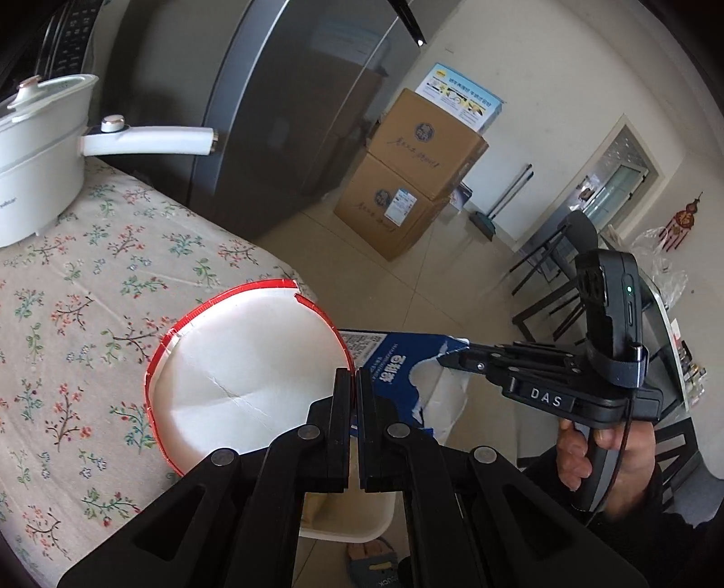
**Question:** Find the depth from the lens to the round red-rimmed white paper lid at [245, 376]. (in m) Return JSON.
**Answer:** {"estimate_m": 0.135}

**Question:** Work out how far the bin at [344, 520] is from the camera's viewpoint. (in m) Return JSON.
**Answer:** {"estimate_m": 0.276}

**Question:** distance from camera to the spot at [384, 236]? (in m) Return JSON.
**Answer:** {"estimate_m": 1.092}

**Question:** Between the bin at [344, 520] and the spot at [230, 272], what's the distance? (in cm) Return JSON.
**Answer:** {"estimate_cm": 34.1}

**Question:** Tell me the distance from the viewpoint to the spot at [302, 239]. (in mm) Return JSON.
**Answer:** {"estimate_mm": 943}

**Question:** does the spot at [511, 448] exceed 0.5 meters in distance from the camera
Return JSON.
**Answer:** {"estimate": true}

